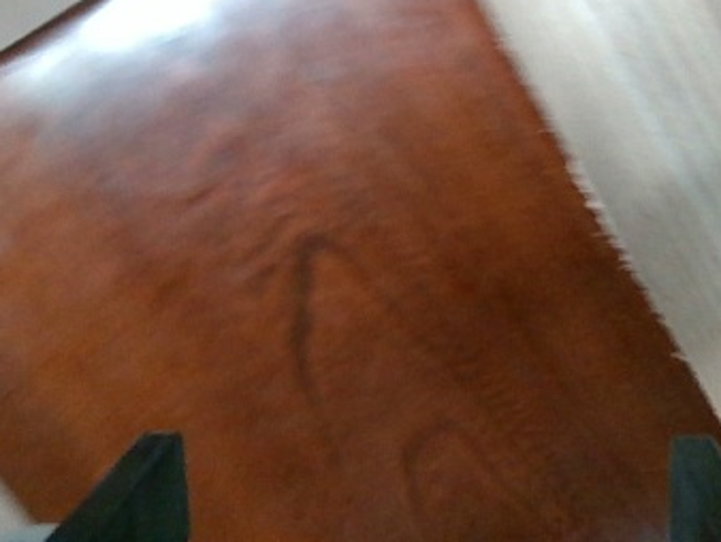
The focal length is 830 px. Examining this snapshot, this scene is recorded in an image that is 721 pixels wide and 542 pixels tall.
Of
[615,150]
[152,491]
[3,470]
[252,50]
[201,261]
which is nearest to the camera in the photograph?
[152,491]

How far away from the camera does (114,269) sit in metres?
0.318

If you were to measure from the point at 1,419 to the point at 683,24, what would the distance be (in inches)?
13.44

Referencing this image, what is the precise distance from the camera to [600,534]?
0.344 metres

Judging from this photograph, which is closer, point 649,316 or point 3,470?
point 649,316

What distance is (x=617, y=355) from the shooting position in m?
0.322

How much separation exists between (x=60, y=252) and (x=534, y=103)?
18.4 cm

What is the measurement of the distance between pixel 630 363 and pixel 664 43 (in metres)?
0.160

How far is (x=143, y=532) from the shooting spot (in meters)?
0.145

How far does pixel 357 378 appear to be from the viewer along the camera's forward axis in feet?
1.075

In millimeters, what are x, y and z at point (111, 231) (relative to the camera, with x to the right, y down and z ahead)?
(-91, -15, 314)

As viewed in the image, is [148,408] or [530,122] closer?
[530,122]

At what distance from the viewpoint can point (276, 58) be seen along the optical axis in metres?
0.295

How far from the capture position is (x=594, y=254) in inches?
12.23

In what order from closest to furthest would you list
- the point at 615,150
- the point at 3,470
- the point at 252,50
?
the point at 252,50
the point at 3,470
the point at 615,150

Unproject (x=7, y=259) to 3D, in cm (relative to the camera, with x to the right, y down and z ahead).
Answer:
(-13.0, -0.5, 31.8)

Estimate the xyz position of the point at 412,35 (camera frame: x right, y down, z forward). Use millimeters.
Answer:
(19, -85, 291)

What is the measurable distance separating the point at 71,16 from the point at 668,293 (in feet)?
0.996

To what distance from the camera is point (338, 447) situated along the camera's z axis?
336mm

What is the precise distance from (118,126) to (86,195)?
28mm

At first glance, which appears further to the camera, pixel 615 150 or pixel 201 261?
pixel 615 150

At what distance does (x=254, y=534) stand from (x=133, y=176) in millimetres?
151

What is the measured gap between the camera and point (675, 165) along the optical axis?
393mm
